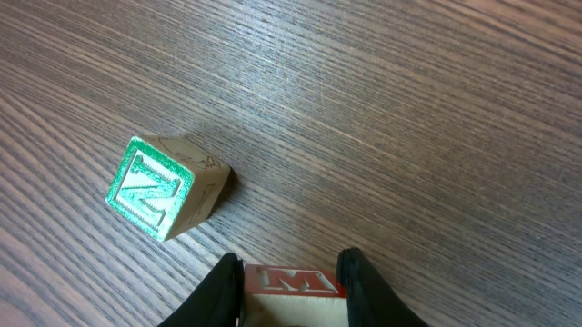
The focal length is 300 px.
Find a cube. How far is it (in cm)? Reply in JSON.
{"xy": [170, 177], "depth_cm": 10.4}
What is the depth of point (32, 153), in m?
0.157
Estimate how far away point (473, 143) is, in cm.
10.8
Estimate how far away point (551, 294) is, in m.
0.105
